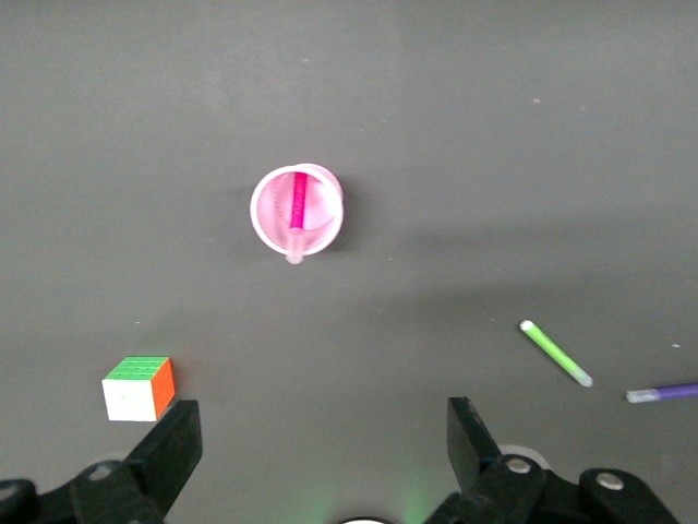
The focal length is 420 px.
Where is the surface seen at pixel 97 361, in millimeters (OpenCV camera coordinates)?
(-352, 131, 579)

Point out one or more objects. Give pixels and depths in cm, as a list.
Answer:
- colour cube [140, 388]: 52.3 cm

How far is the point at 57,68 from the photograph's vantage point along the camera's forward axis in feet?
1.546

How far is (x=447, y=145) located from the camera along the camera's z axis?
19.31 inches

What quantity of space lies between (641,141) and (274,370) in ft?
1.762

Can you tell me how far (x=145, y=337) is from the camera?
1.862ft

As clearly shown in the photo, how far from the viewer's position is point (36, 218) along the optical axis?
0.521 meters

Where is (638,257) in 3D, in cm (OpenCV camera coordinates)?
(36.0, -1.2, 52.7)

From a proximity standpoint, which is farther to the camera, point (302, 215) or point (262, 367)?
point (262, 367)

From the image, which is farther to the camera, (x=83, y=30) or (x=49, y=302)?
(x=49, y=302)

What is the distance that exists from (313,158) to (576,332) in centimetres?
40.9

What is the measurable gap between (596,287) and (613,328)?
6.5cm

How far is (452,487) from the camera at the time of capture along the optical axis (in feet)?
2.076

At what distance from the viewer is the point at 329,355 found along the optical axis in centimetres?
57.2

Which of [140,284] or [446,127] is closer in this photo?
[446,127]

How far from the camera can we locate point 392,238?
1.717 ft

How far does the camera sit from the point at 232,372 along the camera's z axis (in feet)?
1.907

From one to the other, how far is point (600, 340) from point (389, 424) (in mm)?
308
